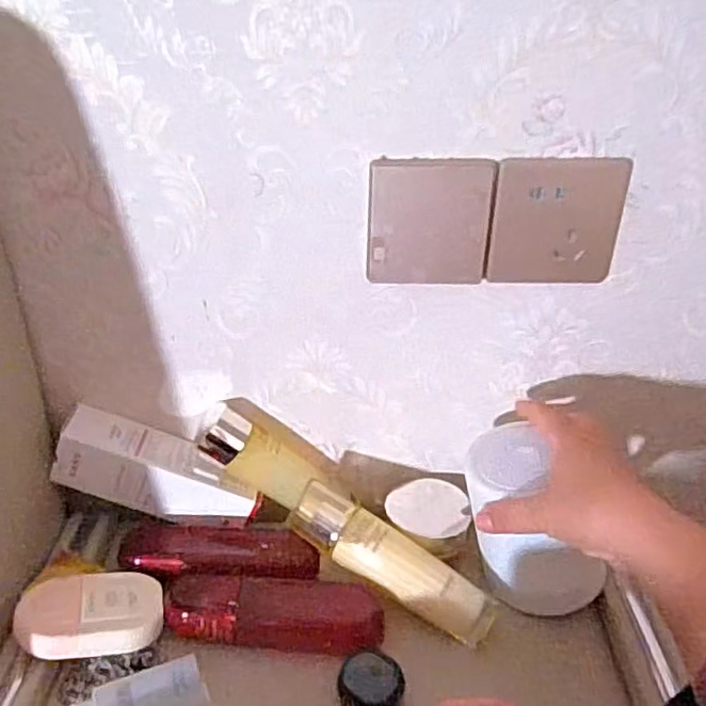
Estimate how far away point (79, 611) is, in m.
0.492
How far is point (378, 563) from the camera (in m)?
0.502
